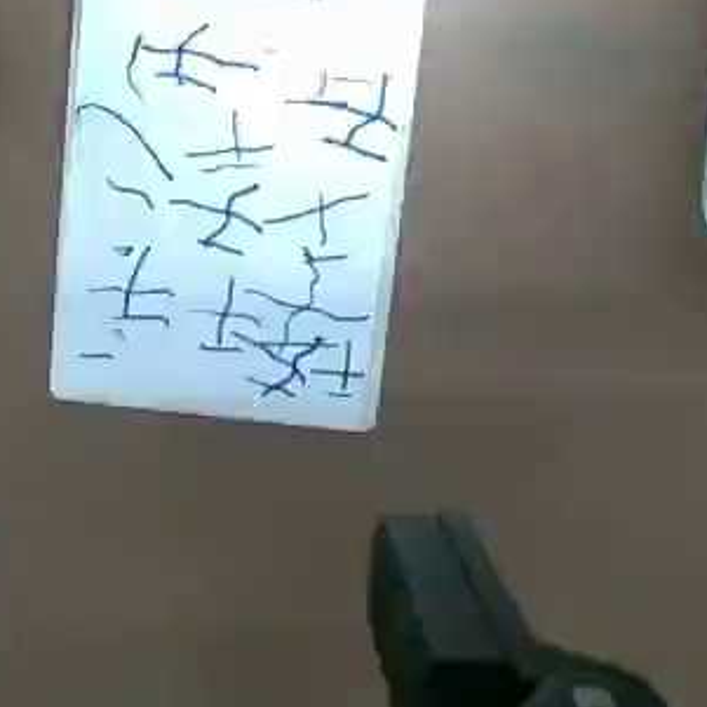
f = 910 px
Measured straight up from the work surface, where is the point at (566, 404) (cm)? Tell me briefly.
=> It's 0.0 centimeters up.
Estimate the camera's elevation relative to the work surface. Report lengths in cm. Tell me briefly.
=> The camera is at 59.2 centimeters.
